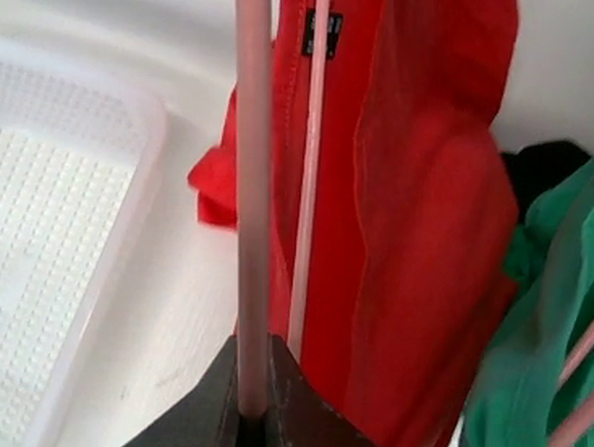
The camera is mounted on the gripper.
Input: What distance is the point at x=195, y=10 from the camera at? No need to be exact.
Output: Around 60 cm
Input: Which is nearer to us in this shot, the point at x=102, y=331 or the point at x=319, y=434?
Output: The point at x=319, y=434
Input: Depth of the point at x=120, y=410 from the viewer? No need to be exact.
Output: Around 51 cm
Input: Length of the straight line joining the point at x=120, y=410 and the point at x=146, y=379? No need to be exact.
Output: Around 3 cm
